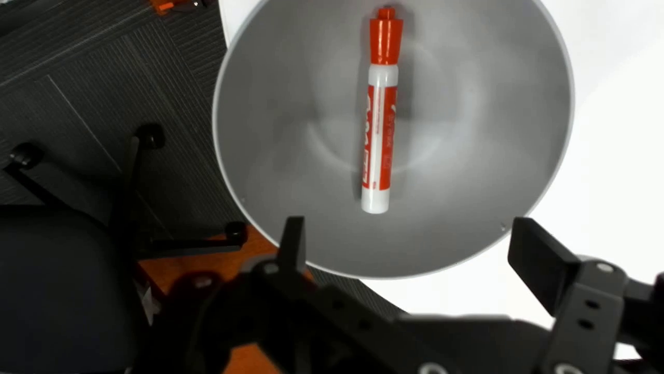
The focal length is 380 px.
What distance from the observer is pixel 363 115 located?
24.3cm

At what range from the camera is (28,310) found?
0.74m

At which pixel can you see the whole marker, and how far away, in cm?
(381, 124), 23.2 cm

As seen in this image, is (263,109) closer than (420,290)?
Yes

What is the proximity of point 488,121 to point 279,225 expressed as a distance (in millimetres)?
139

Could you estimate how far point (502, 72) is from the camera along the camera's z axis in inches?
8.09

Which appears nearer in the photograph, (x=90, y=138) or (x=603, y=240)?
(x=603, y=240)

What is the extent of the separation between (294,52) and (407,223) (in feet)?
0.41

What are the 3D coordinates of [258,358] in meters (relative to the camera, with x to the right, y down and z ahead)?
(-0.307, 0.673, 1.513)

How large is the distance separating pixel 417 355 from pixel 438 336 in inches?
0.70

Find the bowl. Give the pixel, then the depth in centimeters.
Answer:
(478, 156), 23.5 centimeters

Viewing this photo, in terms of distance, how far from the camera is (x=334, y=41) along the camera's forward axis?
0.22 m

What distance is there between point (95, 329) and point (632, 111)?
0.92 meters

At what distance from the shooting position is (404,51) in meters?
0.22

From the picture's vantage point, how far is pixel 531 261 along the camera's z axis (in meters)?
0.14

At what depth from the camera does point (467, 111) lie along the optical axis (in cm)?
23.3

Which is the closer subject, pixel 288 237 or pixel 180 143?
pixel 288 237

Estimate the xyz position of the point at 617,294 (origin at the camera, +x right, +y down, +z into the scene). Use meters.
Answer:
(0.073, 0.027, 0.099)

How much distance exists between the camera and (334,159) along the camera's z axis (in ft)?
0.84
